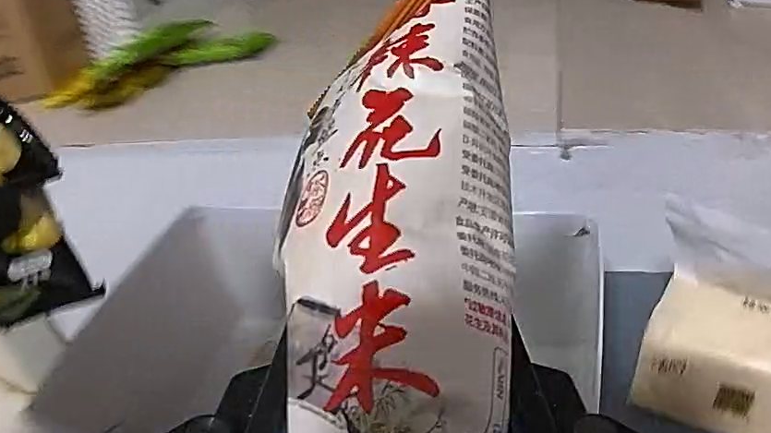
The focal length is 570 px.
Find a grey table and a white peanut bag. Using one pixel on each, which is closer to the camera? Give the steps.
Grey table: at (664, 427), depth ≈ 30.2 cm
White peanut bag: at (405, 325), depth ≈ 8.3 cm
Comparison: 8.3 < 30.2
Closer: white peanut bag
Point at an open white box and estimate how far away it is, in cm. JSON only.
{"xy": [128, 334], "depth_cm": 33.1}
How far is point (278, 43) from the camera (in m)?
0.66
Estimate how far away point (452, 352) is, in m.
0.08
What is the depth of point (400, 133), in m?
0.10
